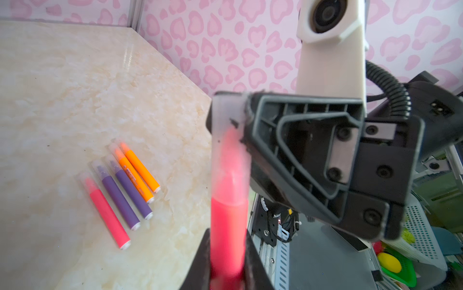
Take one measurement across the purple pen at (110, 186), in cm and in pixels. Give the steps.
True span ≈ 13.6 cm
Endpoints: (94, 160), (137, 228)
Span in pixels = √((137 - 94)² + (228 - 160)²) = 80 px
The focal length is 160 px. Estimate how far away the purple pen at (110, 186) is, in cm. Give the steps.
Depth = focal length × true span / span in pixels = 160 × 13.6 / 80 = 27.2 cm
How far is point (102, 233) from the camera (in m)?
0.245
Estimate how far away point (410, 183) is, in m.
0.079
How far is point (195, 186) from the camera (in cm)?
38.1
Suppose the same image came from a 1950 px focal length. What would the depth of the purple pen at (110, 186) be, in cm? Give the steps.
Depth = focal length × true span / span in pixels = 1950 × 13.6 / 80 = 331.5 cm
